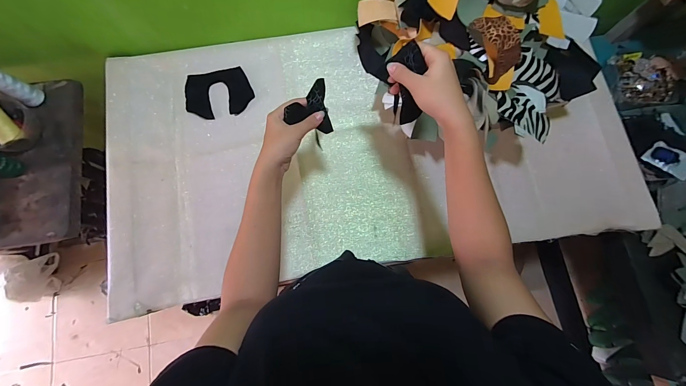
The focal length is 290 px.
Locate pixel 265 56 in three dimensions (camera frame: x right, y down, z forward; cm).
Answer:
(-19.4, -34.1, 72.2)

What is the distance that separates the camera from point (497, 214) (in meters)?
0.370

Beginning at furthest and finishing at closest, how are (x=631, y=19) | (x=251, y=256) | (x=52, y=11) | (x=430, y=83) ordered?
(x=631, y=19) → (x=52, y=11) → (x=251, y=256) → (x=430, y=83)

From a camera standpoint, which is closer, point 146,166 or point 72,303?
point 146,166

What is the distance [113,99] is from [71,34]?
0.160 meters

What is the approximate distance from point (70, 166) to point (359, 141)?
0.674m

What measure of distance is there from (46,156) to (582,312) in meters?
1.742

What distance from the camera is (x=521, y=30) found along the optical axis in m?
0.490

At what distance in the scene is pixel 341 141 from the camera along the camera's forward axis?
673 millimetres

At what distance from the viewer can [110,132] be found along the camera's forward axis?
26.60 inches

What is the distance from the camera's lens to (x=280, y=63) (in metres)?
0.717

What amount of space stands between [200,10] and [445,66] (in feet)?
1.896

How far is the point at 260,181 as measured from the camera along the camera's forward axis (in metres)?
0.395

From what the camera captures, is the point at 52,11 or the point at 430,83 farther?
the point at 52,11

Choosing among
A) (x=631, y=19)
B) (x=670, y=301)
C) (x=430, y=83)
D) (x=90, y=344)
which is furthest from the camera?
(x=90, y=344)

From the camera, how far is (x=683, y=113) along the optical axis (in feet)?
2.552

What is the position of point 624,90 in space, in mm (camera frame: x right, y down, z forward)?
(777, -282, 795)

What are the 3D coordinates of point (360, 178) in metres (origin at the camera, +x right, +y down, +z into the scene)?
(0.041, -0.033, 0.664)

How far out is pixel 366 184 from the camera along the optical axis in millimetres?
662

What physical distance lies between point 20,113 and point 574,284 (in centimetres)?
179.1

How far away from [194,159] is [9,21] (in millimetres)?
468

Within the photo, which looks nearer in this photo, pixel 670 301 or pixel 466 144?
pixel 466 144

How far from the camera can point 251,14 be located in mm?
649
